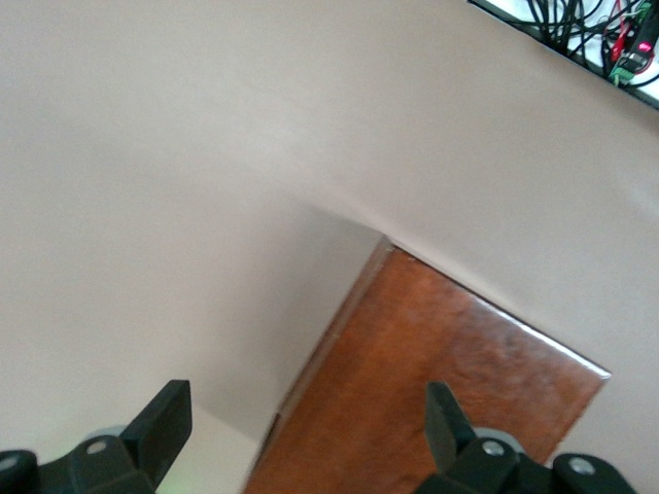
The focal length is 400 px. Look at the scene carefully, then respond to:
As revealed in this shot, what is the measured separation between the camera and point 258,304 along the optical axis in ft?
2.116

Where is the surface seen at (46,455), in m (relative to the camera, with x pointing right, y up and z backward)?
(-0.507, -0.362, -0.703)

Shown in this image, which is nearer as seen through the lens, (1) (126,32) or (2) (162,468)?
(2) (162,468)

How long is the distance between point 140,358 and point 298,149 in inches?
17.25

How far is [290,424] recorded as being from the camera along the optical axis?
1.422 feet

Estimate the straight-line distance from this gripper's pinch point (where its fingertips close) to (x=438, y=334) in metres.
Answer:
0.274

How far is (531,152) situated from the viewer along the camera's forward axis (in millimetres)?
589

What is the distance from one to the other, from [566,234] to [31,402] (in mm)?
935

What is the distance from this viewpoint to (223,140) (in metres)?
0.627

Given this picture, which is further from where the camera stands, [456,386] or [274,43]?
[274,43]

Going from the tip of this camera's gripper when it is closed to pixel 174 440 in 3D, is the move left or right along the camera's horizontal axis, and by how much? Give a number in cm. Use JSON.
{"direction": "left", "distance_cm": 4.4}

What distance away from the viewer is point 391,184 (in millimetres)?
611

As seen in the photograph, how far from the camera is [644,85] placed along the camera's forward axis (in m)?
0.569

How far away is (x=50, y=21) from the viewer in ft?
2.083

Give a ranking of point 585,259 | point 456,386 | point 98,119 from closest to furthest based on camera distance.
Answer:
point 456,386 → point 585,259 → point 98,119

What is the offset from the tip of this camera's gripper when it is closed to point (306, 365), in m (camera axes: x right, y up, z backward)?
(-0.032, -0.120, -0.469)

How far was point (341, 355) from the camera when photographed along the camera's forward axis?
0.421 metres

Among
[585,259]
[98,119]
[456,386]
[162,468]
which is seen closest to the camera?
[162,468]

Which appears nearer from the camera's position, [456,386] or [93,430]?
[456,386]

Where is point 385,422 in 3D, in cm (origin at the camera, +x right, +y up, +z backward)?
(5.6, -18.2, -42.3)

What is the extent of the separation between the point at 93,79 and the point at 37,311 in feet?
1.318

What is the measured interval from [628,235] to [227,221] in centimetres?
61.1

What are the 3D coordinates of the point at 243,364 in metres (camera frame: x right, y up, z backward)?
(-0.147, -0.187, -0.656)

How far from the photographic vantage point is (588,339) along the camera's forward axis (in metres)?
0.605

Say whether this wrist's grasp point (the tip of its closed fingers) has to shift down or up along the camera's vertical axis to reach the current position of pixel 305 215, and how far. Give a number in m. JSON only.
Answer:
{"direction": "up", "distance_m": 0.118}

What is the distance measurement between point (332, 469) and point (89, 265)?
517 mm

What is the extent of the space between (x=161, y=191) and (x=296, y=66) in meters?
0.292
